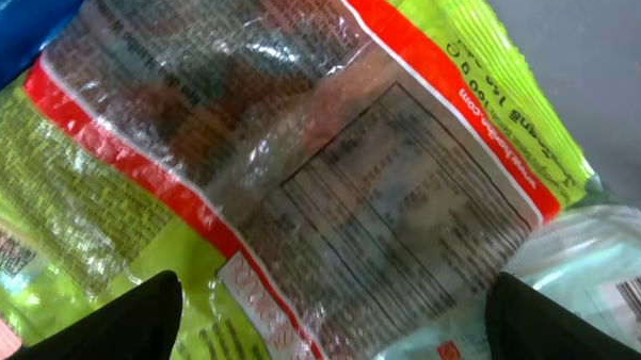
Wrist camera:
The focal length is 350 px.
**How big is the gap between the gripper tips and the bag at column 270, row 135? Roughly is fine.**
46 millimeters in a straight line.

